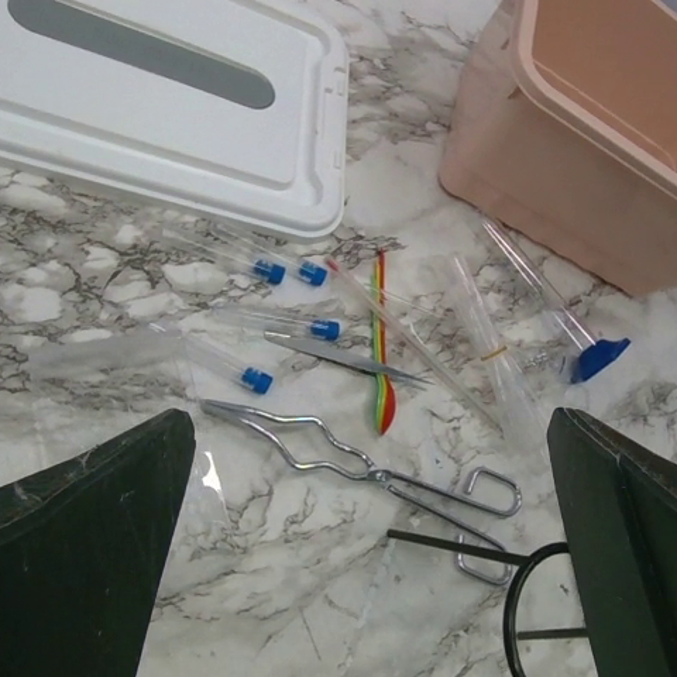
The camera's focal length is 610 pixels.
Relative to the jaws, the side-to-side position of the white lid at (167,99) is 14.9 cm left.
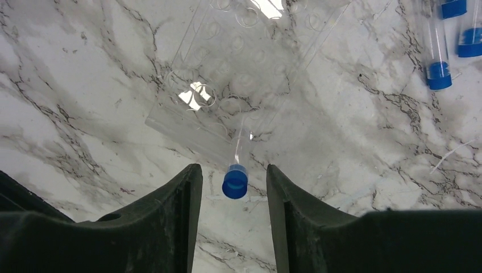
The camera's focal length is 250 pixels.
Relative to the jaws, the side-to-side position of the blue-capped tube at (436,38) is 13.7 cm right.
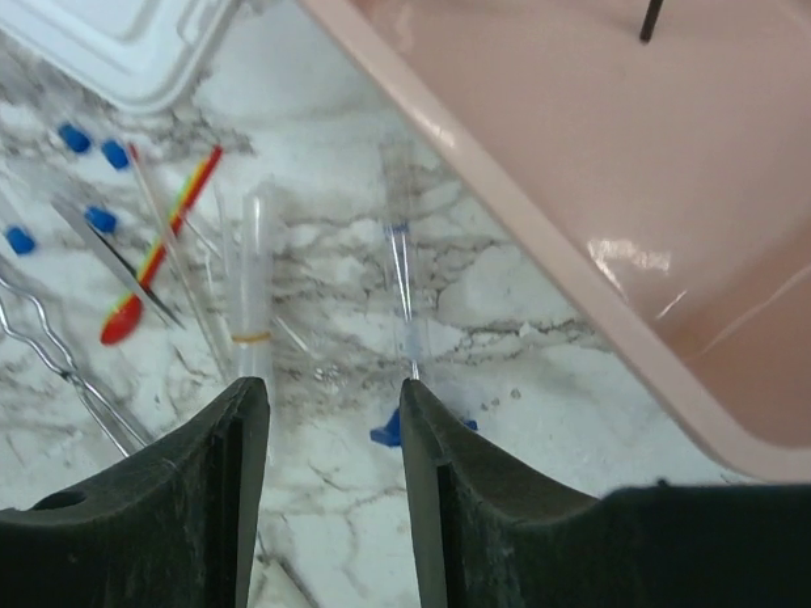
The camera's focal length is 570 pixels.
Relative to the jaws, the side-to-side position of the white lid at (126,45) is 12.9 cm left.
